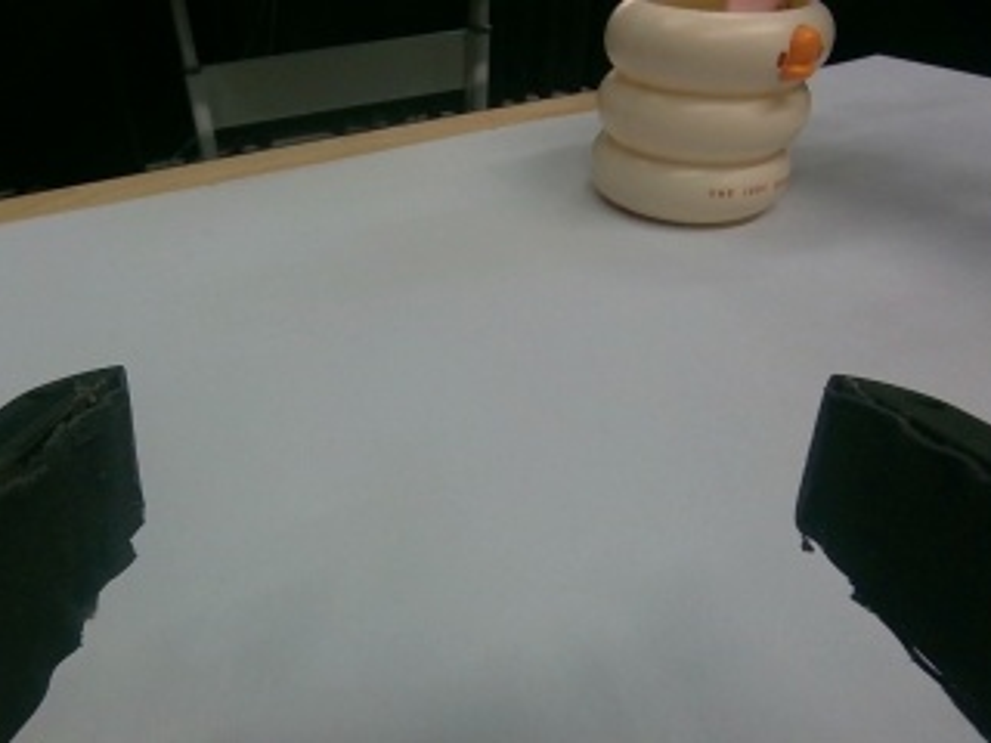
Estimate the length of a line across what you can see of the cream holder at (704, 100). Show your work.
Actual size ≈ 9.4 cm
Opposite edges: (602, 111), (806, 111)
Apparent size = 806 - 602 = 204 px
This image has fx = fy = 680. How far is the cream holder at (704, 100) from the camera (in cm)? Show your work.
Distance = focal length * actual size / apparent size = 680 * 9.4 / 204 = 31.3 cm
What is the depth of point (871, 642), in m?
0.167
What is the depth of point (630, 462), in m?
0.218
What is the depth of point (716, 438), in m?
0.226
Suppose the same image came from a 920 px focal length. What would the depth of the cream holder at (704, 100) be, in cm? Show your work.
Distance = focal length * actual size / apparent size = 920 * 9.4 / 204 = 42.4 cm
